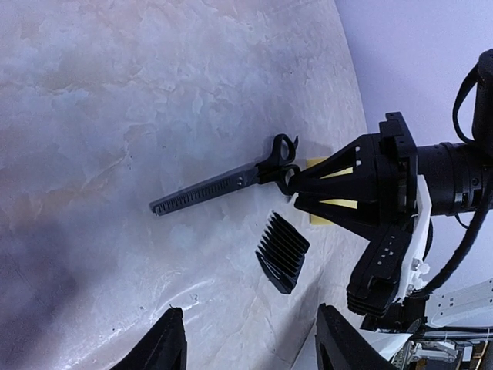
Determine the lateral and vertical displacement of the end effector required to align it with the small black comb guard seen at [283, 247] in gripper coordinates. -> In the tool frame, pointing the fingers straight at the small black comb guard seen at [283, 247] calls for a shift of 0.028 metres right and 0.052 metres down.
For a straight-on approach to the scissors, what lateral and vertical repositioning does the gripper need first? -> Move 0.022 metres right and 0.005 metres up to align with the scissors.
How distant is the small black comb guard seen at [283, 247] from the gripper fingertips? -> Approximately 0.124 metres.
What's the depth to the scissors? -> It's 0.213 metres away.
